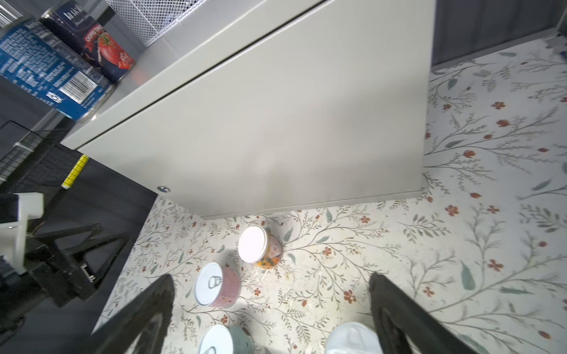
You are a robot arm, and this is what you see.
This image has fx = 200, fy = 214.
I'm curious how wide the pink-labelled can at pixel <217, 284> is. Reply in plain English.
A grasp on the pink-labelled can at pixel <217, 284> requires a jaw opening of about 94 mm.
Of the two, the white-lidded can at pixel <225, 339> and the pink-labelled can at pixel <217, 284>, which is closest to the camera? Reply in plain English.
Of the two, the white-lidded can at pixel <225, 339> and the pink-labelled can at pixel <217, 284>, the one nearest the camera is the white-lidded can.
how far is the white-lidded can at pixel <225, 339> from the silver-lidded can at pixel <40, 64> in real life
Reply in plain English.
In the real scene, the silver-lidded can at pixel <40, 64> and the white-lidded can at pixel <225, 339> are separated by 459 mm, point to point.
